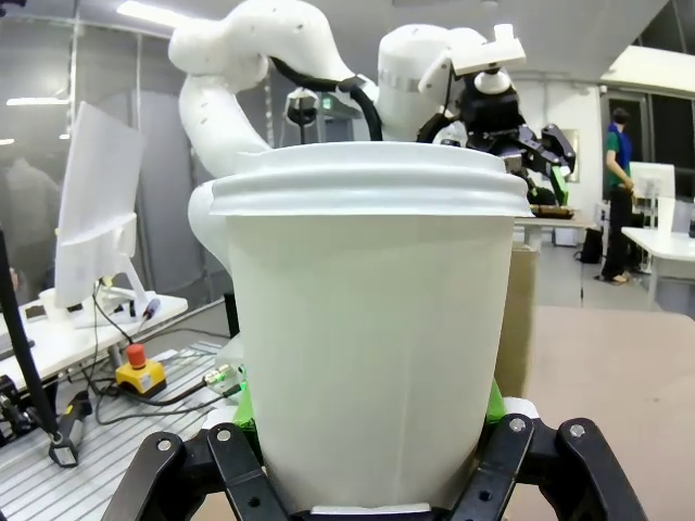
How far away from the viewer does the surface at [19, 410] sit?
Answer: 485 mm
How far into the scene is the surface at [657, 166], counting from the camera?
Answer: 3563 mm
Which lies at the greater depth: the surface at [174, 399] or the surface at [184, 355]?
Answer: the surface at [184, 355]
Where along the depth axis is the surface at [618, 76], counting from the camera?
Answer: 4372 mm
